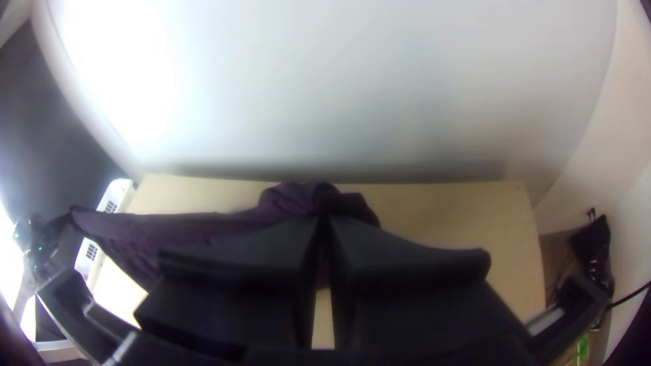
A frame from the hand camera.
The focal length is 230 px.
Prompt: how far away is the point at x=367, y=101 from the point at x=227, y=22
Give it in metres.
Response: 0.331 m.

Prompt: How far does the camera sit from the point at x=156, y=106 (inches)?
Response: 23.4 in.

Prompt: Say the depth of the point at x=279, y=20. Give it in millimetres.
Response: 363 mm.

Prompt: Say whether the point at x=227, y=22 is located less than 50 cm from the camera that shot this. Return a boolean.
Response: True

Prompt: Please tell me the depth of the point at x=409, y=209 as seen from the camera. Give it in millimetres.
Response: 423 mm.

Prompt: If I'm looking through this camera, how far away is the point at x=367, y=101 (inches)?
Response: 18.4 in.

